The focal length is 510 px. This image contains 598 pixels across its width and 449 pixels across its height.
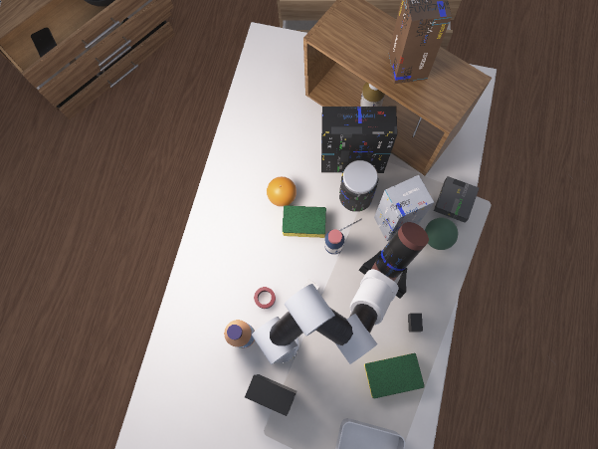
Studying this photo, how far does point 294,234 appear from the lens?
3.914 ft

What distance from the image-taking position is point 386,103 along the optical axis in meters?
1.290

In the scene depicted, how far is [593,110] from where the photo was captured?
2.027 meters

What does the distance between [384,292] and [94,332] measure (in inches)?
50.83

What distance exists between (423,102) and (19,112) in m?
1.798

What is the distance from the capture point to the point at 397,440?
3.556ft

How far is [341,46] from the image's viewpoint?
3.529 ft

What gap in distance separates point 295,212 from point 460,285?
415 mm

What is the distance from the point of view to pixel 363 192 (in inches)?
43.11

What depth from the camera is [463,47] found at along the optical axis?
2122 mm

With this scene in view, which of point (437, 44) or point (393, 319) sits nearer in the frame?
point (437, 44)

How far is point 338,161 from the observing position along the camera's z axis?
46.61 inches

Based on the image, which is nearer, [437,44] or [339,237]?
[437,44]

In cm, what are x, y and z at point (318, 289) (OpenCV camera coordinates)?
(4.6, 14.8, 116.4)

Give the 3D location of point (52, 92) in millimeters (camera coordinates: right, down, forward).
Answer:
(-862, -462, 1765)

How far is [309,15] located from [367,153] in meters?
0.722

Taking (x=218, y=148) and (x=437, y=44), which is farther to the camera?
(x=218, y=148)

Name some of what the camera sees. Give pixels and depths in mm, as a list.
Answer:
- box (357,136): 1054 mm
- sponge (394,375): 1097 mm
- bottle (334,242): 1113 mm
